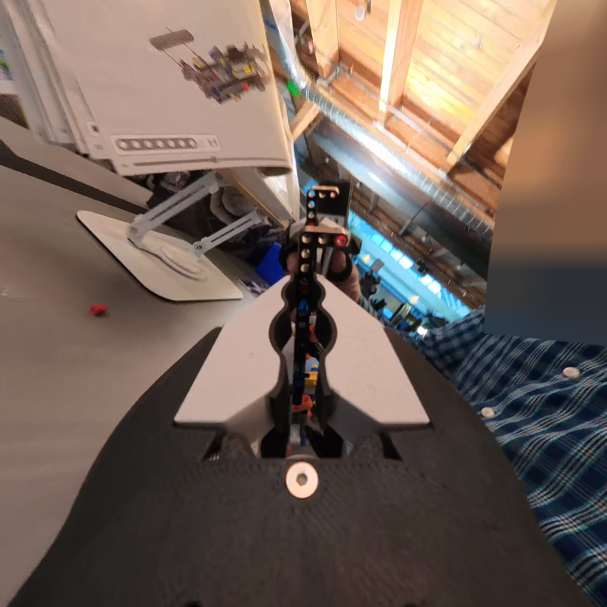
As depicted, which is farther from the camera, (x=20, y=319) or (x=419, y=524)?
(x=20, y=319)

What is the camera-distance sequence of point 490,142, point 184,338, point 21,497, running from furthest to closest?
point 490,142
point 184,338
point 21,497

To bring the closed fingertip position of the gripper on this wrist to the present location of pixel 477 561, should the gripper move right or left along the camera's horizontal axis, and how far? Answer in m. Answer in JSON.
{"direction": "right", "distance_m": 0.027}

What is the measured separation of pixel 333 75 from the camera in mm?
4130

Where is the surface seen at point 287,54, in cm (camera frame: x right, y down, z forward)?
(-22.3, -347.1, 355.1)

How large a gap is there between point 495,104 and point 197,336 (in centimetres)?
353.7

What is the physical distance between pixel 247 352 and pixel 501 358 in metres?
0.351

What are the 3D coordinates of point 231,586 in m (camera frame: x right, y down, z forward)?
(-0.011, 0.042, 0.038)

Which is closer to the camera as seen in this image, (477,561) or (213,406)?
(477,561)

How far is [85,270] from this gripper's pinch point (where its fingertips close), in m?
0.220

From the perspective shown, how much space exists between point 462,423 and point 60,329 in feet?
0.759

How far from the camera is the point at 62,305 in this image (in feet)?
0.618

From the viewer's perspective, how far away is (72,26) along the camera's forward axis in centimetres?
15.6

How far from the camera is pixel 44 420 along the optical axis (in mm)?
128

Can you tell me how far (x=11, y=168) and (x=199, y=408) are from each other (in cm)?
41.0

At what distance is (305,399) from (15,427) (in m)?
0.137

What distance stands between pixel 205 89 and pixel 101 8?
69 millimetres

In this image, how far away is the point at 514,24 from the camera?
2211 mm

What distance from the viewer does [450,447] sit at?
5.8 cm

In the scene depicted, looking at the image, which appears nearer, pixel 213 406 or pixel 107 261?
pixel 213 406

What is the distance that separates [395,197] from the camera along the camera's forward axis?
4352mm

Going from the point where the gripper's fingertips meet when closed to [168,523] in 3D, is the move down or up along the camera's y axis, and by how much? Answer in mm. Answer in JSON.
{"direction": "down", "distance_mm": 53}

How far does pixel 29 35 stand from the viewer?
0.493 feet

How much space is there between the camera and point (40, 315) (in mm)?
170

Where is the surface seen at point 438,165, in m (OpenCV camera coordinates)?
(2.125, -2.180, 4.023)

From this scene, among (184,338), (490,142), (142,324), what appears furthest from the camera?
(490,142)

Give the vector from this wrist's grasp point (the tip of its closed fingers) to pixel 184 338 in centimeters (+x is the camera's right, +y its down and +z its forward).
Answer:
(-12.2, 5.1, 10.7)
